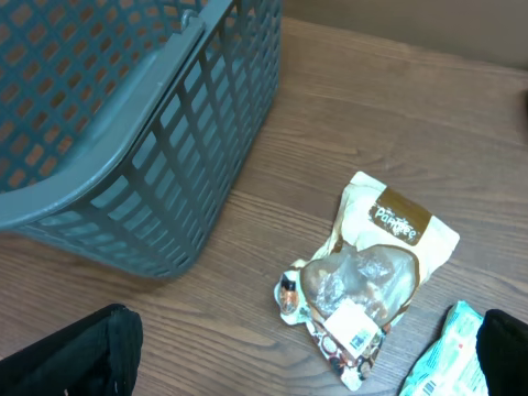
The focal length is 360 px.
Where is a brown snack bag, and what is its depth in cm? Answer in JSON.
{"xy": [344, 292], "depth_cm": 39.0}
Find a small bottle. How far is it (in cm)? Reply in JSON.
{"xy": [288, 290], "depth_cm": 39.1}
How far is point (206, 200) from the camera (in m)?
0.373
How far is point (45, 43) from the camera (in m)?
0.422
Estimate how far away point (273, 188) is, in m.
0.495
